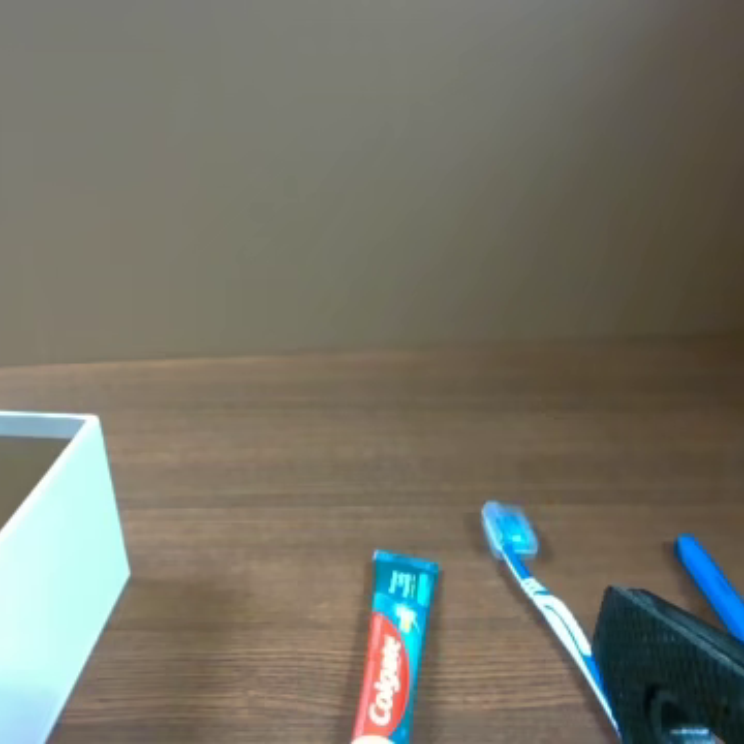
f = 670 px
Is the toothpaste tube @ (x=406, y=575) located on the left relative to the gripper in this image? Write 1 for yes and 0 for no.
=> 0
please estimate depth for the toothbrush @ (x=511, y=536)
Reply in plain English.
=> Roughly 37.1 cm.
Left/right offset of the toothbrush @ (x=511, y=536) with respect to the end effector? Reply in plain English.
=> Should be 12.1 cm to the right.
Along the direction of approach, how far does the toothpaste tube lie ahead of the tips? Reply in plain English.
=> Around 20.2 cm forward.
